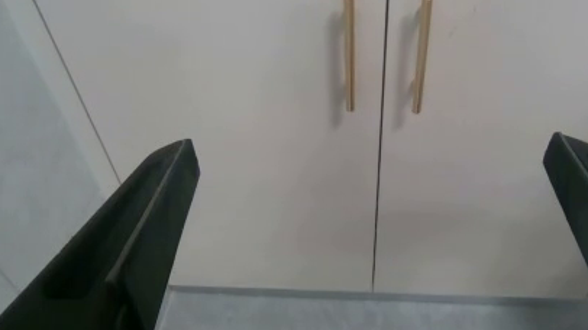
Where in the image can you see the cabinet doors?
[239,125]

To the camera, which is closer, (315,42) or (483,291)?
(315,42)

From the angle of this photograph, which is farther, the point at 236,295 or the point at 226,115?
the point at 236,295

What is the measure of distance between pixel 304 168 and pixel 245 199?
4.68 inches

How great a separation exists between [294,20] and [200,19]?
106 mm

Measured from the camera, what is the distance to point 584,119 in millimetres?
561

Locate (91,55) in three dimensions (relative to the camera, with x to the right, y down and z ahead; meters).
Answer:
(-0.242, -0.132, 0.595)

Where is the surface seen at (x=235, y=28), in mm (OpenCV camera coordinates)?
(-65, -154, 541)

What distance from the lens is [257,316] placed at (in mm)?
979

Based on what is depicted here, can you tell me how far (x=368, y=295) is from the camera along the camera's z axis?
97.5 cm

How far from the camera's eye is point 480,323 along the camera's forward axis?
0.916 metres

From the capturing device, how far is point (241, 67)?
0.578 m

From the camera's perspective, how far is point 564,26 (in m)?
0.483

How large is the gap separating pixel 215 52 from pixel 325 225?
335mm

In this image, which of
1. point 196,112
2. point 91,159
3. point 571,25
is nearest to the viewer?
point 571,25

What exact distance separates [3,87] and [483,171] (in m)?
0.608

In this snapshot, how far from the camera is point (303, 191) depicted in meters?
0.717

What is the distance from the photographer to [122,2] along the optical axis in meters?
0.539
